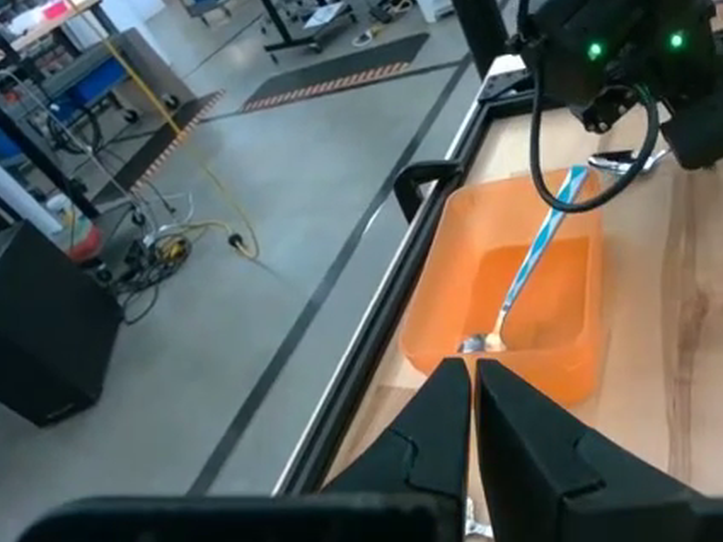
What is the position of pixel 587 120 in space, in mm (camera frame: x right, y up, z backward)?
(175, 117, -413)

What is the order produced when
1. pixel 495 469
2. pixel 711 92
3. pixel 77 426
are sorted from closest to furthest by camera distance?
pixel 495 469
pixel 711 92
pixel 77 426

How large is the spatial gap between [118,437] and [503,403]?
2222 mm

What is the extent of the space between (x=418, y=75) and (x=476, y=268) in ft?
9.823

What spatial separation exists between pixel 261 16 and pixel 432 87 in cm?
329.8

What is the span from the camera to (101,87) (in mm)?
4094

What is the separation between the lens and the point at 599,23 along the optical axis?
13.05 inches

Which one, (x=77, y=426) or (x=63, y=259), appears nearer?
(x=77, y=426)

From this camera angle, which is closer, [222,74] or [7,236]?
[7,236]

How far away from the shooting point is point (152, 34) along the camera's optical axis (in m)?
5.371

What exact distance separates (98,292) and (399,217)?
4.729ft

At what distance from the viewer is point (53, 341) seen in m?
2.229

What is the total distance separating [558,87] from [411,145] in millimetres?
2359

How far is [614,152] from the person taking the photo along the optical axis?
0.518m

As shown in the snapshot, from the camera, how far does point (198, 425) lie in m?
1.889

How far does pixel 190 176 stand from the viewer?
3.657m

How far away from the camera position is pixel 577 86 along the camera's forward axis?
1.150 ft

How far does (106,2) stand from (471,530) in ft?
18.458

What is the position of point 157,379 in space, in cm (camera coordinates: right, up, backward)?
(-77.6, -41.7, -220.4)

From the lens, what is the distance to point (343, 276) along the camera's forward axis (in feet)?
6.995

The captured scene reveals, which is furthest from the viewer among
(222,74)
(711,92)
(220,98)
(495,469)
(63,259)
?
(222,74)

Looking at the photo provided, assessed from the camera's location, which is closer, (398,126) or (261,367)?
(261,367)

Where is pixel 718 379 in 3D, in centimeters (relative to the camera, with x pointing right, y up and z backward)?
(22.1, -6.7, -31.8)
